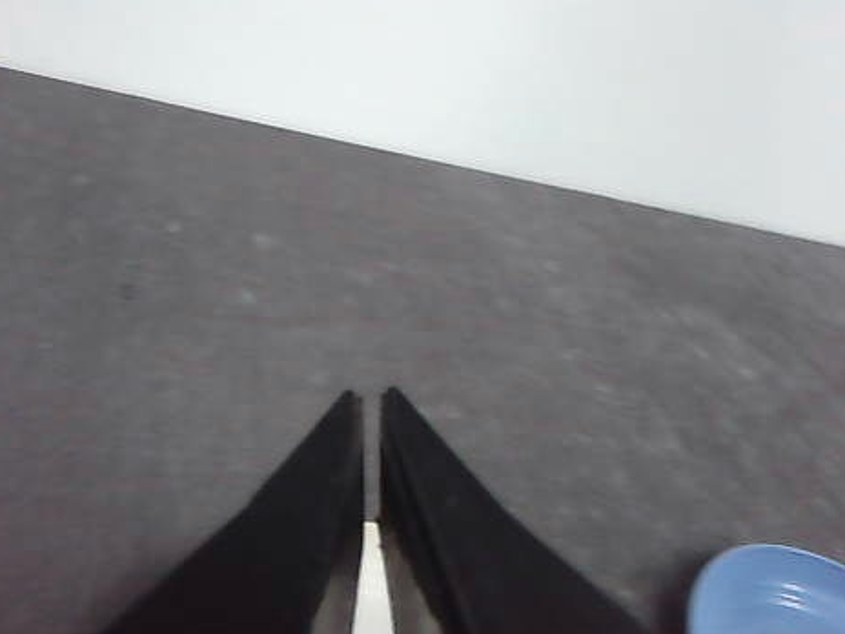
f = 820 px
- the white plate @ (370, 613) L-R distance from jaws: 0.2 cm to the left.
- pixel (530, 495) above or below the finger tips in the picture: Below.
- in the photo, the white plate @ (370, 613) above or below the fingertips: Below.
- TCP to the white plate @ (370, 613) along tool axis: 18.7 cm.
